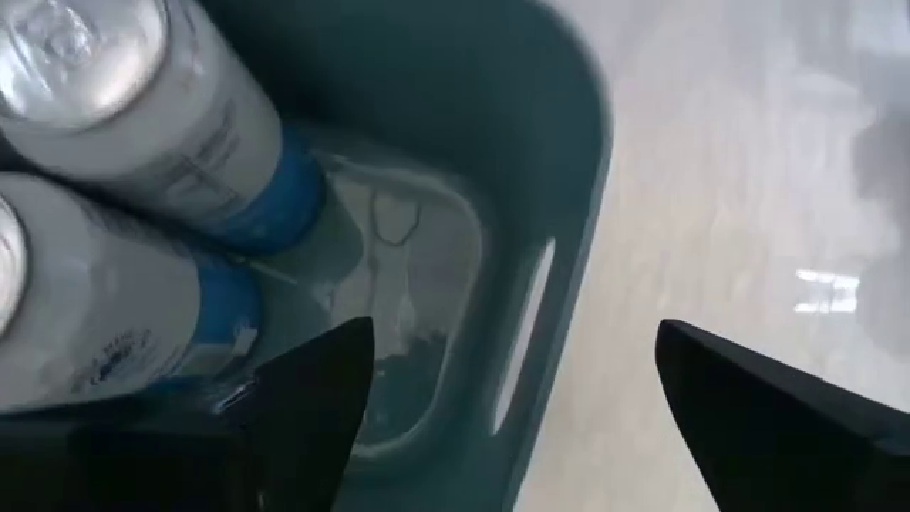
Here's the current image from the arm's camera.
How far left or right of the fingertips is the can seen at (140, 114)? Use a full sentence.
Taken left-right from the claw, the can seen at (140, 114) is located 4in to the left.
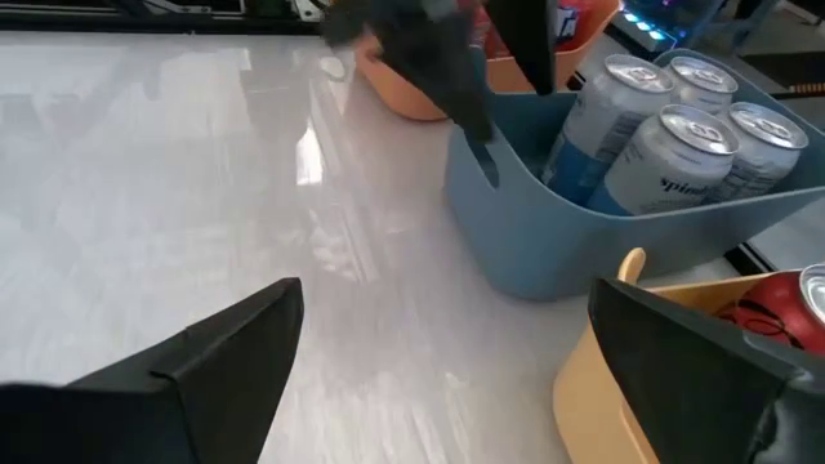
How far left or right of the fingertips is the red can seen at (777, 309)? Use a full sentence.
Taken left-right from the claw, the red can seen at (777, 309) is located 7in to the right.
